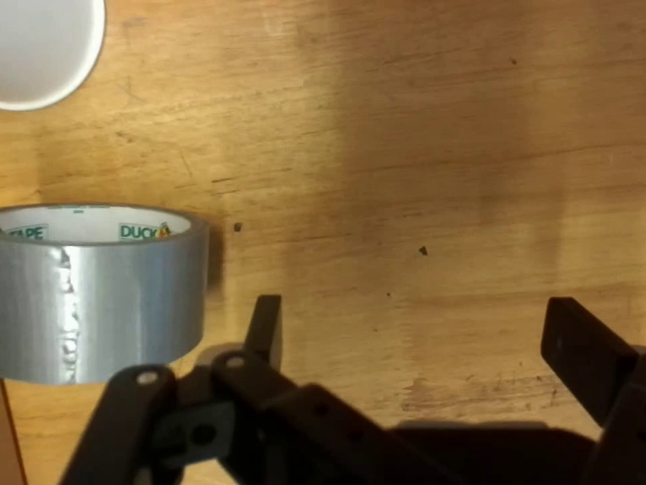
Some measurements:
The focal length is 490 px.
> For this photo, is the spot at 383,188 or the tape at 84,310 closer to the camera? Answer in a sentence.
In this photo, of the spot at 383,188 and the tape at 84,310, the one closer to the camera is the tape at 84,310.
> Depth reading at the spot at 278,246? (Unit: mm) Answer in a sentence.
Along the camera's viewing axis, the spot at 278,246 is 247 millimetres out.
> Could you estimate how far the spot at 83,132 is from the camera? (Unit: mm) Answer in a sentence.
The camera's distance to the spot at 83,132 comes out to 237 millimetres.
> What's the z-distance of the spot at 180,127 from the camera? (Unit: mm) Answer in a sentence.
The spot at 180,127 has a depth from the camera of 235 millimetres.
